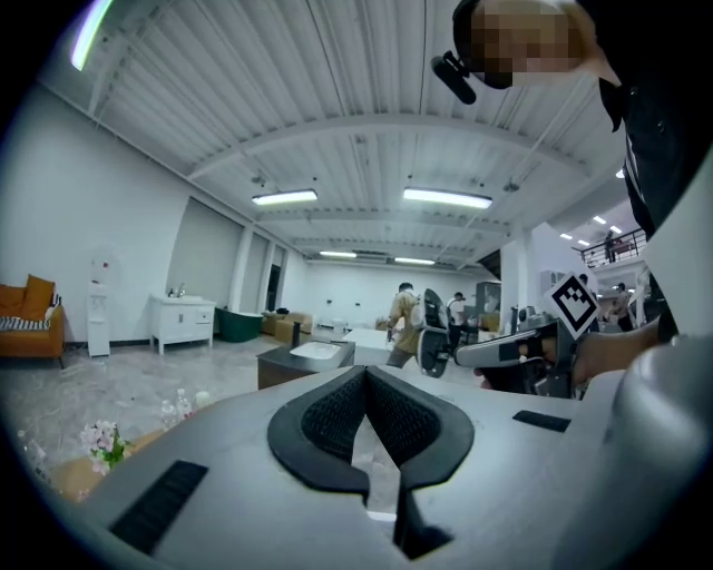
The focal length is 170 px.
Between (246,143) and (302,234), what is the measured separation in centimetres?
329.3

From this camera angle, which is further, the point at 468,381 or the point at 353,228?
the point at 353,228

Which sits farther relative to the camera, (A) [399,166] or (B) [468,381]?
(B) [468,381]

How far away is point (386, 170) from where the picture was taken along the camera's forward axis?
6.780 ft

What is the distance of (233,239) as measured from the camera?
334.5cm

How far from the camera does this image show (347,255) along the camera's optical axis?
5.104 meters

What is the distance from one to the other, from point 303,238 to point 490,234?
197.63 inches

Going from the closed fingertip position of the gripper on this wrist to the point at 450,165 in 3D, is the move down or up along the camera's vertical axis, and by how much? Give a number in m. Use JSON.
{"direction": "up", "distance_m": 1.568}

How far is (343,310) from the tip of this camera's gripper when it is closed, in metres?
5.243

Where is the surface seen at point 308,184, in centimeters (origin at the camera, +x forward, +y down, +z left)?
(248.4, -165.5, 87.7)

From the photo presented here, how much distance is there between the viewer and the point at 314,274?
555.5 centimetres

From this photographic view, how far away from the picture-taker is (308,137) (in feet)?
4.450

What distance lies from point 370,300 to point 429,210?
122.89 inches

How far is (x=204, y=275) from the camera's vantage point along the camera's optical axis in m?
2.687

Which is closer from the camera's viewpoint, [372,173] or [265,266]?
[372,173]

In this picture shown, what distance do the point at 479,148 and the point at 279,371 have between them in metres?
2.766

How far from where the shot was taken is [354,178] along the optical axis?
231.4 centimetres

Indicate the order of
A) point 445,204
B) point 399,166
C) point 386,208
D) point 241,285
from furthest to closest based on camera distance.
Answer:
point 241,285 > point 386,208 > point 445,204 > point 399,166

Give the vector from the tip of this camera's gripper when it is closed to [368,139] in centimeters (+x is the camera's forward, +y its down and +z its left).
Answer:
(146.5, -170.2, -7.2)

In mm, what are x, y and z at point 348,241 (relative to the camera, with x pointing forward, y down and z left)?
(4949, -1293, 389)

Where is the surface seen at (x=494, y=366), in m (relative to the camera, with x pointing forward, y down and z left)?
(0.150, 0.094, -0.150)

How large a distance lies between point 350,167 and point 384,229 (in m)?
2.077

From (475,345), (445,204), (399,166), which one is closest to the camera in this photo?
(475,345)

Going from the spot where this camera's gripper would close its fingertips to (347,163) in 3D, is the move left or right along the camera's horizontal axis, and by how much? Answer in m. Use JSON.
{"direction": "left", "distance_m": 0.199}

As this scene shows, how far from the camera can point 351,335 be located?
2.861 metres

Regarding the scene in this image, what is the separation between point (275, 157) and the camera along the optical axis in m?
1.856

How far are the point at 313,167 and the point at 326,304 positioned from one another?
4.028 m
